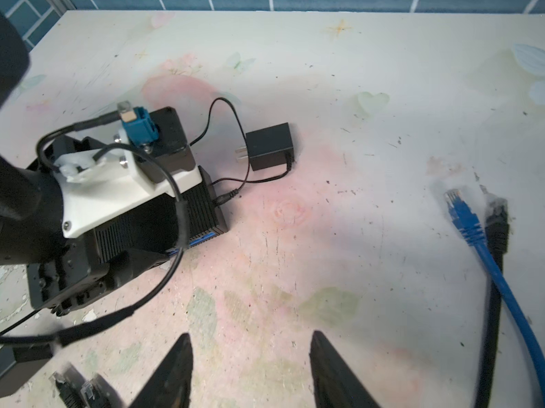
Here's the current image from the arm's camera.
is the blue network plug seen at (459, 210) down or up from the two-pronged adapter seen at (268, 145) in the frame down
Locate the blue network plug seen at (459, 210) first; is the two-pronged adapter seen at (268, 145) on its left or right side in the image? left
